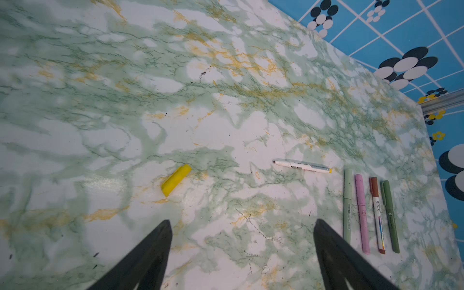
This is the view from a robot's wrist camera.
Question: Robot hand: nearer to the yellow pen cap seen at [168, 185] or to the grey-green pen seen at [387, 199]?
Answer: the yellow pen cap

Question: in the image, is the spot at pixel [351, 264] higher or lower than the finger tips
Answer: lower

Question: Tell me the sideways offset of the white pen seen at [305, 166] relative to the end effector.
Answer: right by 116 millimeters

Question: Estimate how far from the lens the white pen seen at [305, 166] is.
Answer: roughly 286 millimeters

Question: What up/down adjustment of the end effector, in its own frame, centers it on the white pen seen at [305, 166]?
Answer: down by 86 millimeters

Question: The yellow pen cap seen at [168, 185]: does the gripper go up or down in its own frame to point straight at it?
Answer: down

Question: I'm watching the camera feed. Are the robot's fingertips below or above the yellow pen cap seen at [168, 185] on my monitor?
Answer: below

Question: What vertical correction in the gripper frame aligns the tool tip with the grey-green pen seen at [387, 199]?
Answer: down by 197 millimeters

